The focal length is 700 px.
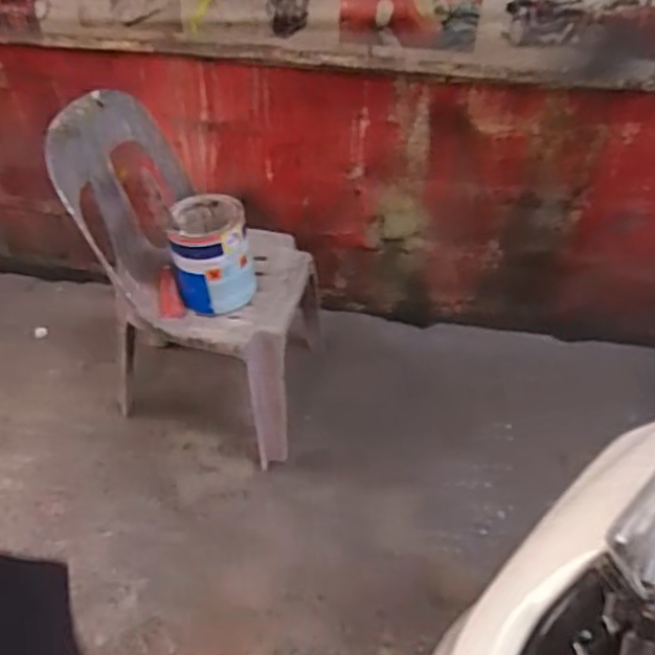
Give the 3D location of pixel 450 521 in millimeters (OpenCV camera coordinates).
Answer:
(286, 451, 1619)

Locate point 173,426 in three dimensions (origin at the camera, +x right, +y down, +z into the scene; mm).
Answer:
(-402, 258, 1815)

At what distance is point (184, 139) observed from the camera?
2.15 meters

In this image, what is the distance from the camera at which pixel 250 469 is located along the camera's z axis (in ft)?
5.65

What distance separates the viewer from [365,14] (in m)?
1.71

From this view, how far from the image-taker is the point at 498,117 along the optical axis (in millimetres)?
1906

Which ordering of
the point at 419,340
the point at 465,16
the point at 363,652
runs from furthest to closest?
the point at 419,340, the point at 465,16, the point at 363,652

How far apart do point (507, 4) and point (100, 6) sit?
40.09 inches

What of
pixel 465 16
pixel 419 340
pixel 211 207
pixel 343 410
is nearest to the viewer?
pixel 211 207

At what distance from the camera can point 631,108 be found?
1915 millimetres

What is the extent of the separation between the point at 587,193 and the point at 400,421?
0.90 m

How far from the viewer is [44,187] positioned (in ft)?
7.96

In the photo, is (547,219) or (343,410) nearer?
(343,410)

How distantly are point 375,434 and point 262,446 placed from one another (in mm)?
304

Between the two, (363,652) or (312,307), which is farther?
(312,307)

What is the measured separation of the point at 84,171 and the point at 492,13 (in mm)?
1014

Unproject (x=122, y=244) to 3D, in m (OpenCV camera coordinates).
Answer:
(-0.461, -0.187, 1.569)

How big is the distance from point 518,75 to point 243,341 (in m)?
0.98

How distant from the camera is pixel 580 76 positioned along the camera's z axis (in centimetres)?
174.4

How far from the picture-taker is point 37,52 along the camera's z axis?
2.06 meters

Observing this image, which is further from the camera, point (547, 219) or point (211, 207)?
point (547, 219)

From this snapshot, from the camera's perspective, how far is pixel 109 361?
194.3 cm

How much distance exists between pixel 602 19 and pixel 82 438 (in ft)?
5.37
